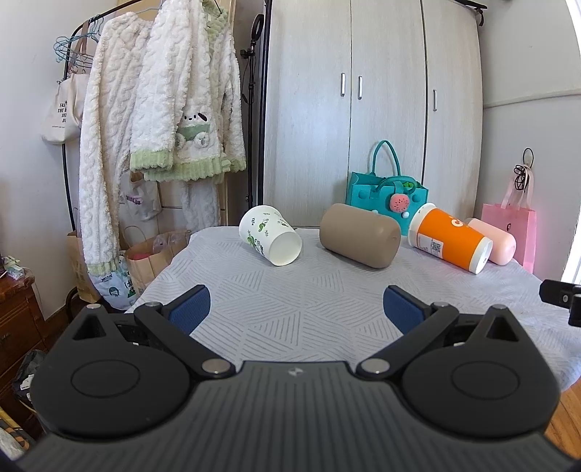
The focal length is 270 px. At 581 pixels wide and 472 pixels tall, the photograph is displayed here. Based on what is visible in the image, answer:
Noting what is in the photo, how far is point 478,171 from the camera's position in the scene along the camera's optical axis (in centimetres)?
109.8

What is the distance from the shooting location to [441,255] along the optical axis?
38.8cm

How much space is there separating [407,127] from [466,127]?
1.107 feet

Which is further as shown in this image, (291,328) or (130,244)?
(130,244)

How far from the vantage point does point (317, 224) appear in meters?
1.135

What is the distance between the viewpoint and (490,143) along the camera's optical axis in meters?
1.014

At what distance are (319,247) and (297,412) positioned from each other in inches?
15.33

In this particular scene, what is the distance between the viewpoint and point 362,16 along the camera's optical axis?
87.5cm

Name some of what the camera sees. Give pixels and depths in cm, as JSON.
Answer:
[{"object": "teal felt bag", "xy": [385, 192], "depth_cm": 89.5}, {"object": "pink cup", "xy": [496, 240], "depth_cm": 37.7}, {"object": "table", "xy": [309, 309], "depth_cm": 27.4}, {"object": "tan cup", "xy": [360, 235], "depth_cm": 36.0}, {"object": "orange-and-white cup", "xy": [450, 240], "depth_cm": 37.1}]

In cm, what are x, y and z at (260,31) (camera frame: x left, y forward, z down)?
(14.8, 96.1, -84.8)

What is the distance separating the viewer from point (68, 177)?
0.922 m

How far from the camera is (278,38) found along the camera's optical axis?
90.0 centimetres

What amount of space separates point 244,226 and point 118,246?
0.666m

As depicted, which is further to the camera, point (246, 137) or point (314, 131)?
point (246, 137)

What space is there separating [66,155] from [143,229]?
56.7cm

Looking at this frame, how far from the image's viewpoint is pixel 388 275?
1.149 feet

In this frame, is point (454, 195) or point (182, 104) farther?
point (454, 195)

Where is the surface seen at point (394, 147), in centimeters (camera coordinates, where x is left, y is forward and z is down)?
(-41.7, 105.2, -32.5)
